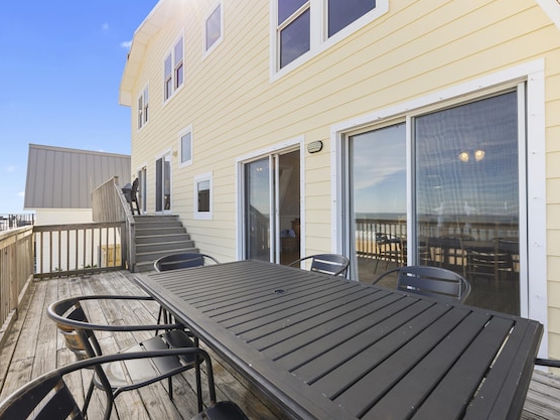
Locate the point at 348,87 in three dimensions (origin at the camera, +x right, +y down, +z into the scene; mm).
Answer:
(779, -1378, 3251)

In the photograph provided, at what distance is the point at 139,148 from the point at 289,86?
338 inches

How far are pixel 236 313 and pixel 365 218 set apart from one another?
2.09m

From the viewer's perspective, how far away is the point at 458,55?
2.37 m

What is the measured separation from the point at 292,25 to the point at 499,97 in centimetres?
302

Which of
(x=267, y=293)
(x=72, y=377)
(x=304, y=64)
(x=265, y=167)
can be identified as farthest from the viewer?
(x=265, y=167)

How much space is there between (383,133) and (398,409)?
2712 millimetres

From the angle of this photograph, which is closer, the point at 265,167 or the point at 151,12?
the point at 265,167

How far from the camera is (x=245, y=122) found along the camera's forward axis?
5.05 metres

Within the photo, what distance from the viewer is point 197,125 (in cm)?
667

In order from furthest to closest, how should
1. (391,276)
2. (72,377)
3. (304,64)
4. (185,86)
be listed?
(185,86), (304,64), (391,276), (72,377)

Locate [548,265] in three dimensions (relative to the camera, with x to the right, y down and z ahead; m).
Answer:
(1.85, 0.38, 1.93)

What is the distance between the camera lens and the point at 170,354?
119 cm

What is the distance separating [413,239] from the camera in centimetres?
269

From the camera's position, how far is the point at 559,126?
1.89 m

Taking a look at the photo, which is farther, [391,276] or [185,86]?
[185,86]

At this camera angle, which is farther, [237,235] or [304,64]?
[237,235]

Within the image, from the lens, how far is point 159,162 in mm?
9045

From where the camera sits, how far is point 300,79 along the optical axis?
12.8 ft

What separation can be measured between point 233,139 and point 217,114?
895 mm

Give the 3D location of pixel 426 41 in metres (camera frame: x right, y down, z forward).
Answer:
(1.32, -1.51, 2.58)

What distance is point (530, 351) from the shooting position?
3.39 feet

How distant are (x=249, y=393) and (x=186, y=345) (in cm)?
56
